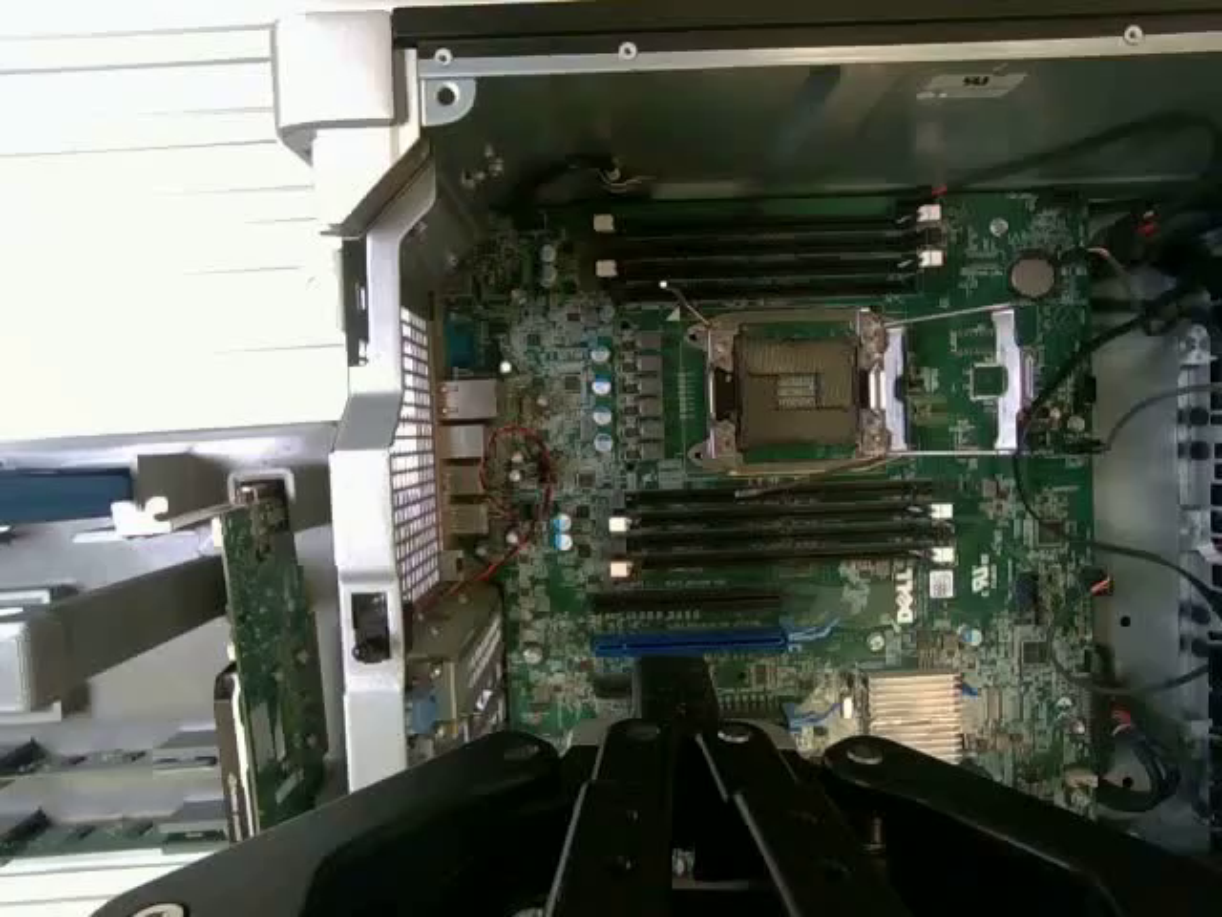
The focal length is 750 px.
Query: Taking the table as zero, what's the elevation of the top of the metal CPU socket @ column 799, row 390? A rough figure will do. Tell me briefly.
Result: Its top is 2 centimetres up.
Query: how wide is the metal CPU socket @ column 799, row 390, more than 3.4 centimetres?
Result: Yep
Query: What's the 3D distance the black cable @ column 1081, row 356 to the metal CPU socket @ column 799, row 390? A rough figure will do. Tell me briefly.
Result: I'd say 13 centimetres.
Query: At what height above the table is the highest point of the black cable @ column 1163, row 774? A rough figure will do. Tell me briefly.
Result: Its top is 2 centimetres up.
